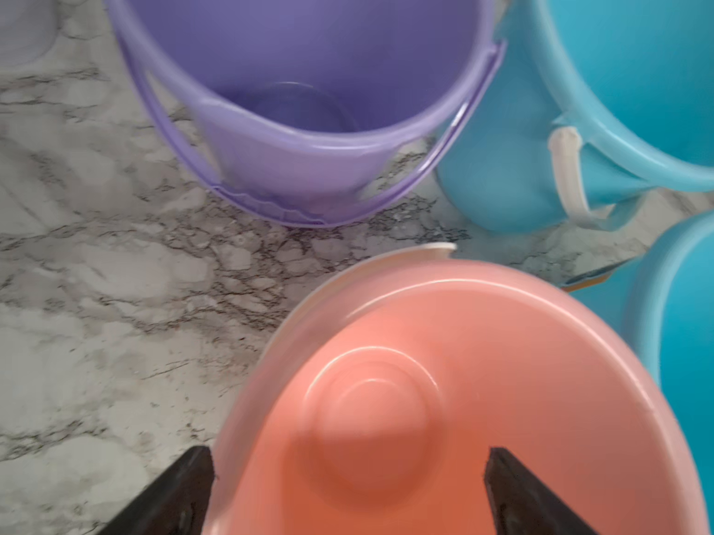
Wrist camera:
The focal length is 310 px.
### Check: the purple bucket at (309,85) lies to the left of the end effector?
Yes.

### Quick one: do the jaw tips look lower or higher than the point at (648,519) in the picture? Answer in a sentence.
The jaw tips are higher in the picture.

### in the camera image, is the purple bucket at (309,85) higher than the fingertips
Yes.

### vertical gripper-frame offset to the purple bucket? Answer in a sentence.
The up/down move of the end effector in its own frame that lines it up with the purple bucket is 11.4 centimetres up.

